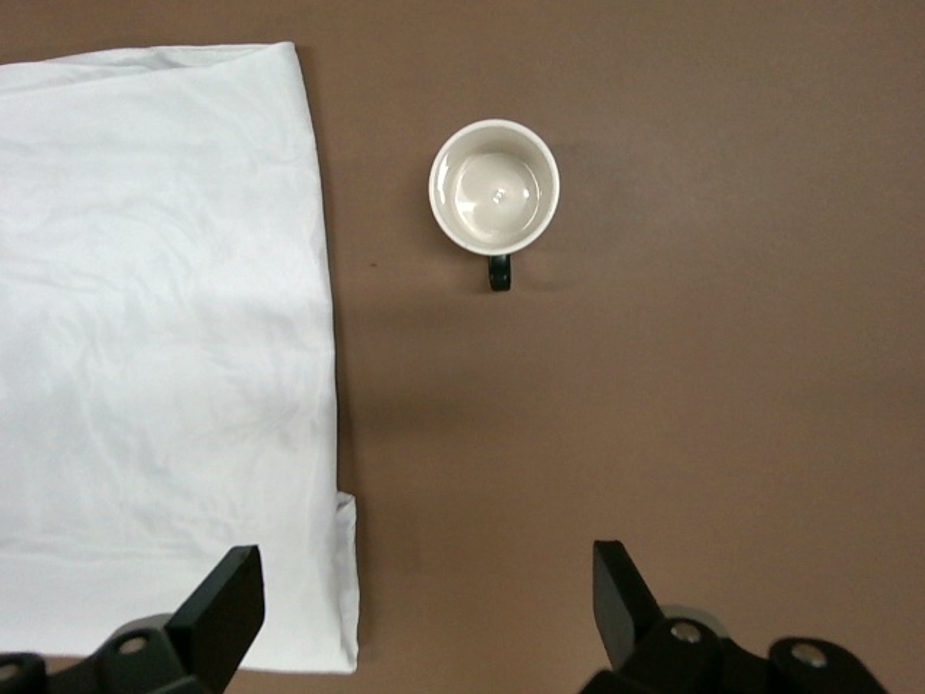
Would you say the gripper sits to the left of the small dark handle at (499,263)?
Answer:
yes
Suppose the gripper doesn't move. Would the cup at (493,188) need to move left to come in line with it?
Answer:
yes
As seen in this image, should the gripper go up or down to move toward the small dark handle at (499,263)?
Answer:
up
